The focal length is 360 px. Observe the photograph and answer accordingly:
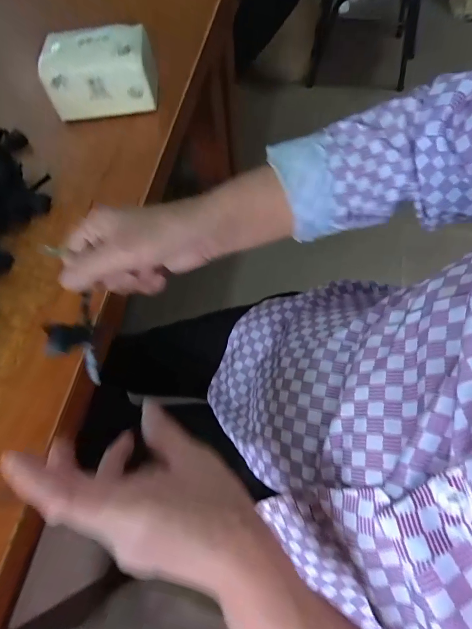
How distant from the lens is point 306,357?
1.012 ft

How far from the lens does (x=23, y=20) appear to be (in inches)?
33.64

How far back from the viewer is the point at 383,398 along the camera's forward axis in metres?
0.234

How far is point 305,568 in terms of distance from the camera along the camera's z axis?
285 millimetres

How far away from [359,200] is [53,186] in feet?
1.186

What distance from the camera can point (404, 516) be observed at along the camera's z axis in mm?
177

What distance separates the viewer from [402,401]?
0.749 feet

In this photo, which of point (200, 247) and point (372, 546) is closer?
point (372, 546)

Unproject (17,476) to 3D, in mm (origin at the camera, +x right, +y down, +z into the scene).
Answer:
(-115, 85, 187)

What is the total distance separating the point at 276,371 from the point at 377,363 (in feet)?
0.339

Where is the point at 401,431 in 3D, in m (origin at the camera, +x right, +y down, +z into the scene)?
(0.103, 0.073, 0.222)

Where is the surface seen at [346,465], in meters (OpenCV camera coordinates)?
(0.075, 0.102, 0.241)

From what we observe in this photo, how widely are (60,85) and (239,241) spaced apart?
0.358 metres

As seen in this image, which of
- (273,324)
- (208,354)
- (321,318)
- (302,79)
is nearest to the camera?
(321,318)

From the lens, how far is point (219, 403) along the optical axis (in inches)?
15.95

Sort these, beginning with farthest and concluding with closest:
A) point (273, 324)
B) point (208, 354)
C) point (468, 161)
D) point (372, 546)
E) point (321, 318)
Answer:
point (208, 354), point (273, 324), point (321, 318), point (468, 161), point (372, 546)

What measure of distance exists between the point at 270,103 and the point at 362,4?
41.0 centimetres

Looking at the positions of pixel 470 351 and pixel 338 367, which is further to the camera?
pixel 338 367

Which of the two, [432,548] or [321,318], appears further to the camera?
[321,318]

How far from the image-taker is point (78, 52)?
1.450 ft

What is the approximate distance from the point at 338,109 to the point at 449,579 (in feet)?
5.201

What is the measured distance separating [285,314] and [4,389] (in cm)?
30.0

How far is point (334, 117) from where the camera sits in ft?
4.748
